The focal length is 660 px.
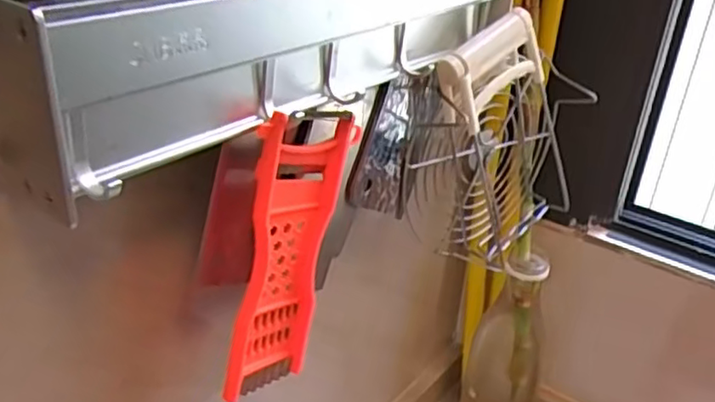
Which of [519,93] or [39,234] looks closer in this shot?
[39,234]

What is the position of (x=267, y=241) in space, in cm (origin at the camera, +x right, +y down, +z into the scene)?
(-4.7, 2.1, 34.3)

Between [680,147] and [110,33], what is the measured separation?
0.68 metres

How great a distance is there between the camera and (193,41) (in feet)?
0.86

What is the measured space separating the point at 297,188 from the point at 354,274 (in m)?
0.22

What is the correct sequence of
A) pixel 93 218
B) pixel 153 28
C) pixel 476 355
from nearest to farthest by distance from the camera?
pixel 153 28, pixel 93 218, pixel 476 355

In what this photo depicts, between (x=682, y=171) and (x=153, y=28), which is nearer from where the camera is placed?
(x=153, y=28)

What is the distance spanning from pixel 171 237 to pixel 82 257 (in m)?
0.06

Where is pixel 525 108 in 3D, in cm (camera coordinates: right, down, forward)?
(13.7, -7.5, 53.1)

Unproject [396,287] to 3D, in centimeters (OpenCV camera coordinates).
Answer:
(3.7, 8.2, 61.9)

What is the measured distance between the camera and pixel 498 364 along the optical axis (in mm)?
661

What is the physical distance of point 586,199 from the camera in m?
0.64

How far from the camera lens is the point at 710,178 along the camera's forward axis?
723 mm

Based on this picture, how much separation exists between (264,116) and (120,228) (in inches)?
3.74

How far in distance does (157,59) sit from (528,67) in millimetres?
295

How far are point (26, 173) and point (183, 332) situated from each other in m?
0.16

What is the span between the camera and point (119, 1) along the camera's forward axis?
24.8 centimetres

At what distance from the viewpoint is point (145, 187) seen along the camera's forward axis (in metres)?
0.34

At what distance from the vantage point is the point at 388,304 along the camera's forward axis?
2.023 ft

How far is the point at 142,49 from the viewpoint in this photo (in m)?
0.25

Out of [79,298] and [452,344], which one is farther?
[452,344]

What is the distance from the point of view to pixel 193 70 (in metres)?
0.27

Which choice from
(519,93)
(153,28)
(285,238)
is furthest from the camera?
(519,93)
